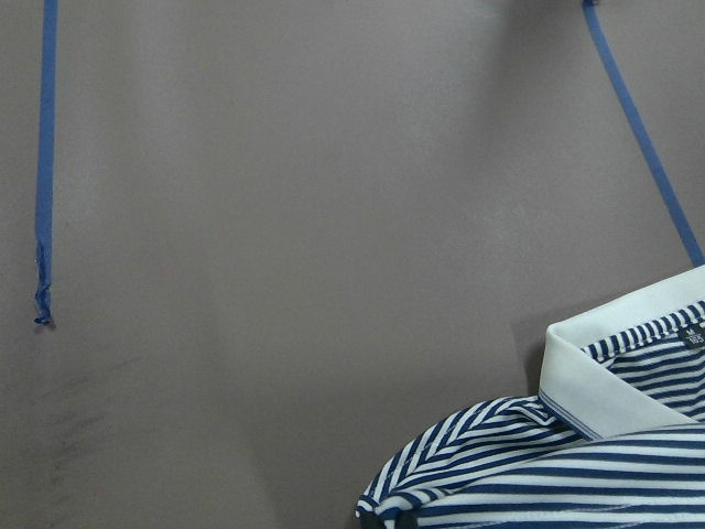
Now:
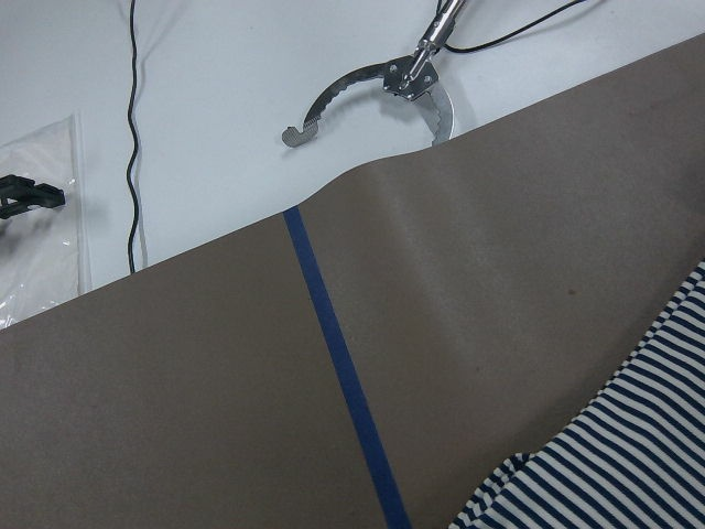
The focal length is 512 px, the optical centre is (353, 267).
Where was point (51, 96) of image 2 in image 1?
out of view
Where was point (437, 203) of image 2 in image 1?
[169, 23]
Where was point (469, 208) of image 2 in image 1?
[191, 33]
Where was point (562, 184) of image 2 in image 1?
[263, 35]
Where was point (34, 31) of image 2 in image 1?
out of view
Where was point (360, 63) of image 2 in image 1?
out of view
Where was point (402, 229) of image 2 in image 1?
[134, 34]
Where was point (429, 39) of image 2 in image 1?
out of view
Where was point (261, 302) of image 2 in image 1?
[2, 58]
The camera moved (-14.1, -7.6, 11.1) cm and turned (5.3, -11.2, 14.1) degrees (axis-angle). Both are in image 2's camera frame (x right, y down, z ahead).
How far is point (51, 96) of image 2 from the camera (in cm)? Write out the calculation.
In image 1: out of view, so can't triangulate
Depth by eye: about 58.3 cm
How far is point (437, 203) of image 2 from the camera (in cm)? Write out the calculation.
In image 1: (169, 23)
Lens distortion: small
With the camera's turn undone = (169, 23) rotated by (-5.3, 11.2, -14.1) degrees = (237, 125)
Parallax in x = 237 - 437 = -200 px
Pixels from centre = 237 - 353 = -116 px
Depth = (focal length * move right - pixels from centre * move ahead) / parallax = (512 * (-14.1) - (-116) * 11.1) / (-200) = (-7219.2 - (-1287.6)) / (-200) = -5931.6 / (-200) = 29.7 cm
